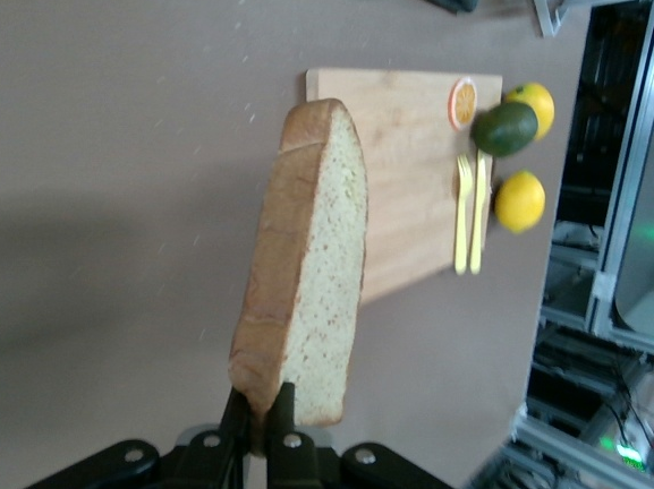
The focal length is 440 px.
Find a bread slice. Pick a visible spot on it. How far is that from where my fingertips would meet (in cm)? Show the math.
Where the fingertips would meet: pixel (265, 409), depth ≈ 16.4 cm
Bread slice: pixel (295, 329), depth ≈ 14.5 cm
Forward = object depth - fingertip depth = 14.5 - 16.4 = -1.9 cm
Right of the fingertips ≈ 1.1 cm
Down from the fingertips ≈ -3.3 cm
Straight-line distance = √(forward² + right² + down²) = √((-1.9)² + 1.1² + (-3.3)²) = 4.0 cm
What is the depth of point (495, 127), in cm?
51.1
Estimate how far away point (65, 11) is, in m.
0.262
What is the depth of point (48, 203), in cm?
27.7
